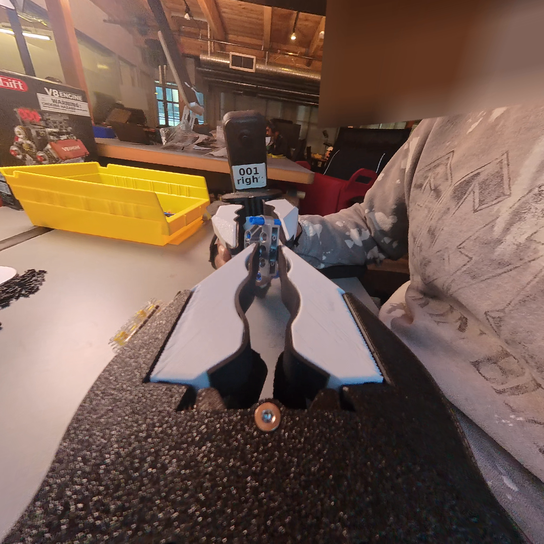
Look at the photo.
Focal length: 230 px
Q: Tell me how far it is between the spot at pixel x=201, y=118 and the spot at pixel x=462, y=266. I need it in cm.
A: 462.8 cm.
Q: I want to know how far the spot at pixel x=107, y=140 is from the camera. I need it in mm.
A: 788 mm.
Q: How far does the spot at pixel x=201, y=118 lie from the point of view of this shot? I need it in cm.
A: 380.6 cm.
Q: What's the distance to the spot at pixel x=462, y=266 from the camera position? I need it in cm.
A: 18.4 cm.
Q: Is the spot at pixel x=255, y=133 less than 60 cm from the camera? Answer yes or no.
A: Yes.
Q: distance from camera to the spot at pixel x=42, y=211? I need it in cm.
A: 42.3 cm.
